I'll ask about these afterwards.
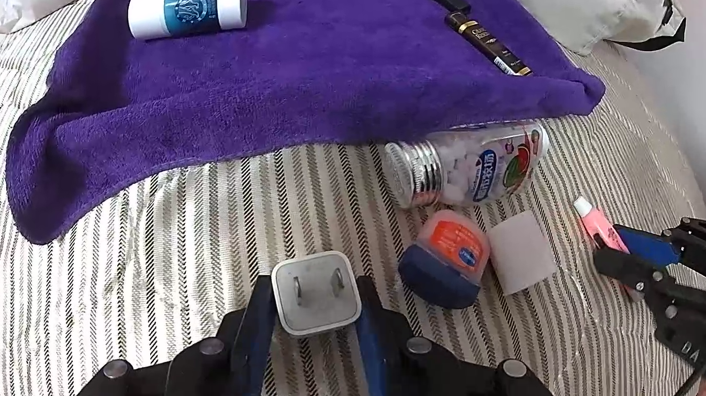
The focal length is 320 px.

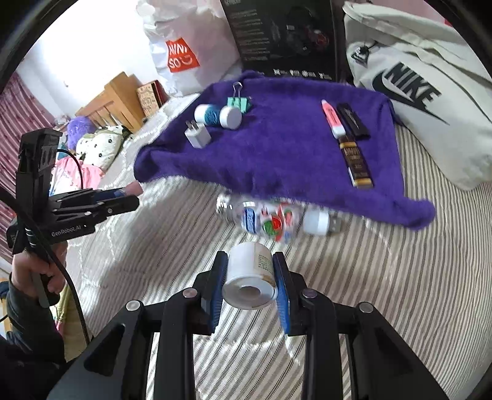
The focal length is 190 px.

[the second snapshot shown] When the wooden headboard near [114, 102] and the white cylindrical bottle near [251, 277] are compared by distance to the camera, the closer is the white cylindrical bottle.
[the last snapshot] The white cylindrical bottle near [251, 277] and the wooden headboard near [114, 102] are 104.8 cm apart.
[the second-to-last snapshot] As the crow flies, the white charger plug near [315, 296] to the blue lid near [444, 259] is 5.3 cm.
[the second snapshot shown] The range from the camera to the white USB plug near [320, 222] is 15.7 cm.
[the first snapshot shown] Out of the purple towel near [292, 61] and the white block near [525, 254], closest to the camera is the white block.
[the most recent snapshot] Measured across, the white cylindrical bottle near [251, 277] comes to 2.5 cm.
